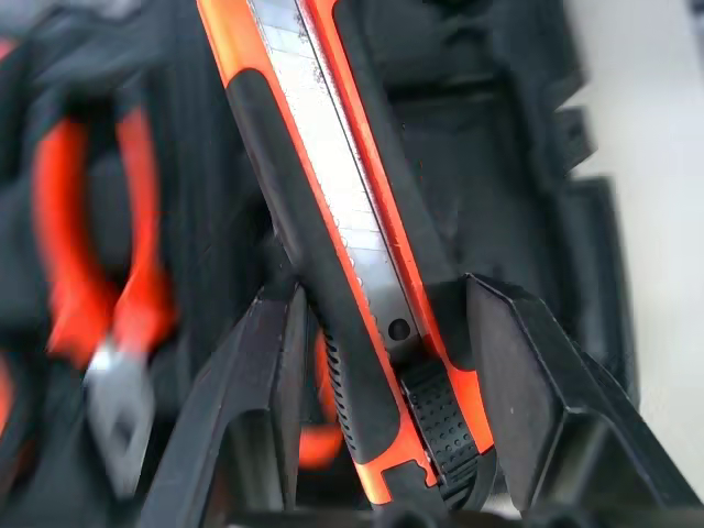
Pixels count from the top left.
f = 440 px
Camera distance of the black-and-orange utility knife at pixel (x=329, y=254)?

approx. 10.1 centimetres

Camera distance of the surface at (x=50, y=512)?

approx. 14.3 centimetres

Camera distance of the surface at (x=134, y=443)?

approx. 14.9 centimetres

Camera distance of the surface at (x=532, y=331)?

approx. 7.1 centimetres

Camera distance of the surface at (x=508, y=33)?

approx. 16.8 centimetres

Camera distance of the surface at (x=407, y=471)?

approx. 10.0 centimetres

